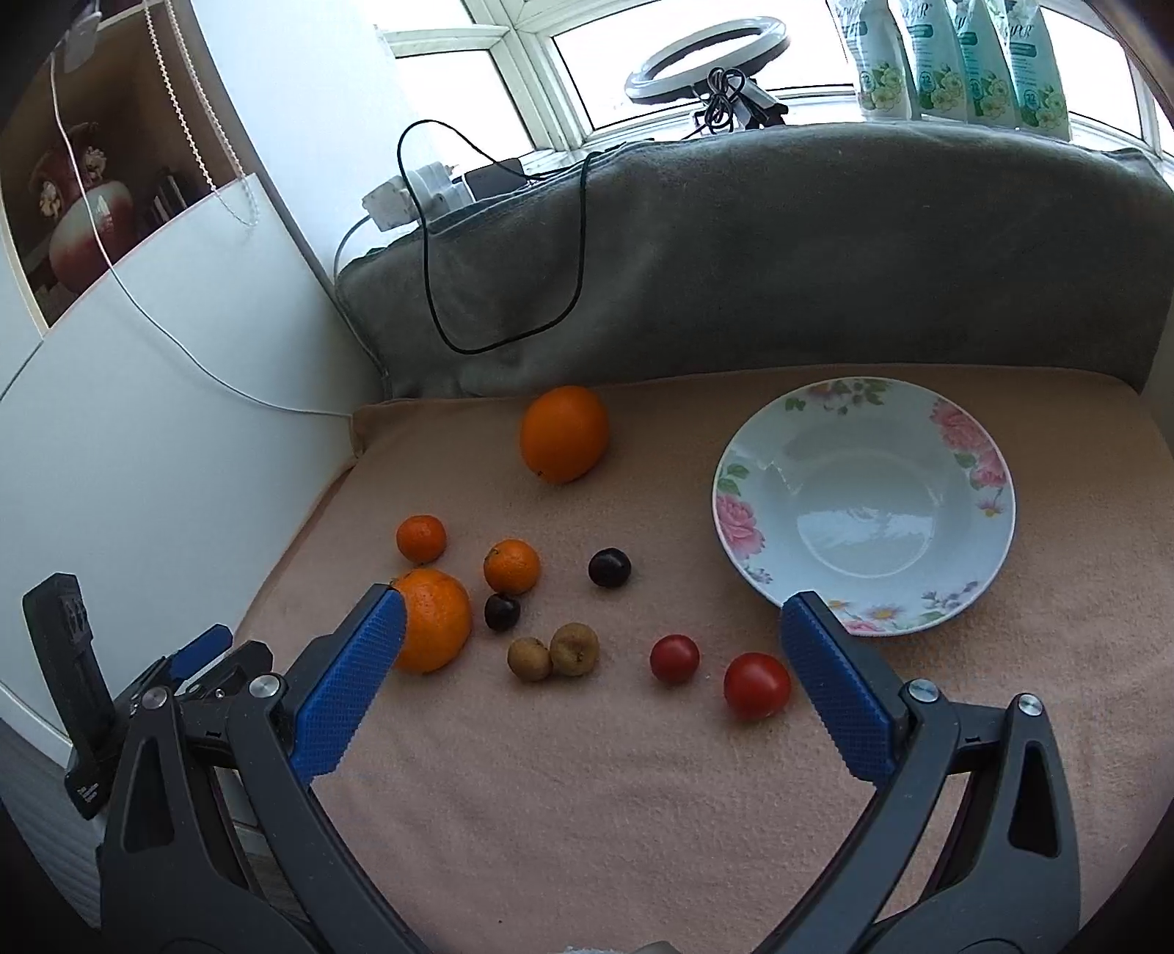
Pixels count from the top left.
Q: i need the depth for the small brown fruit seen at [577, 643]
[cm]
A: 22.5
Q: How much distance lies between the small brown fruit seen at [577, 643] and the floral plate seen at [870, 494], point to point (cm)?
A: 19.0
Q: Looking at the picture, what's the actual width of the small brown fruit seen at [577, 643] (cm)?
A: 2.6
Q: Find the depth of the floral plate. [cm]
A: 23.1
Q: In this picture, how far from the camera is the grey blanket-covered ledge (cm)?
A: 19.5
